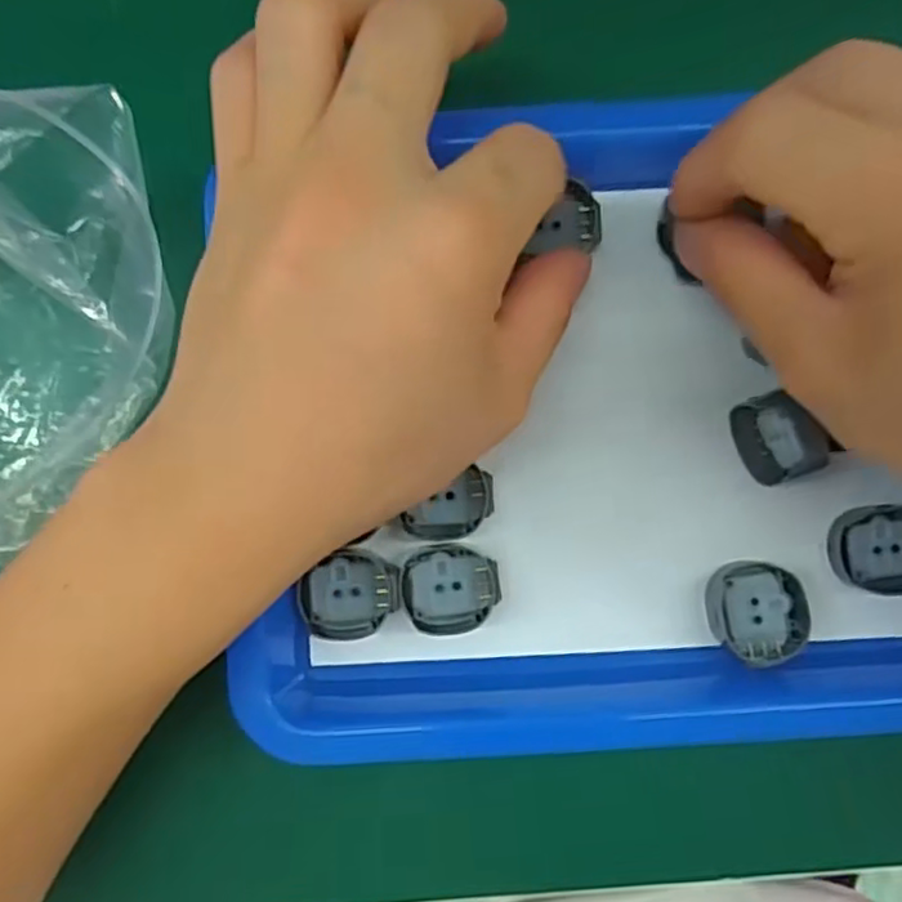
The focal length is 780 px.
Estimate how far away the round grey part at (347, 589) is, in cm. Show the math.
Edges: (297, 594), (397, 594)
Physical span ≈ 2.9 cm
Apparent span = 397 - 297 = 100 px
Depth = focal length · physical span / apparent span = 780 · 2.9 / 100 = 22.6 cm
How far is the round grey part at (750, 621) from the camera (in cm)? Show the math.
Edges: (705, 613), (809, 613)
Physical span ≈ 3.0 cm
Apparent span = 809 - 705 = 104 px
Depth = focal length · physical span / apparent span = 780 · 3.0 / 104 = 22.5 cm
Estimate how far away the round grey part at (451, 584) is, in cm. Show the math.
Edges: (401, 590), (500, 590)
Physical span ≈ 2.9 cm
Apparent span = 500 - 401 = 99 px
Depth = focal length · physical span / apparent span = 780 · 2.9 / 99 = 22.8 cm
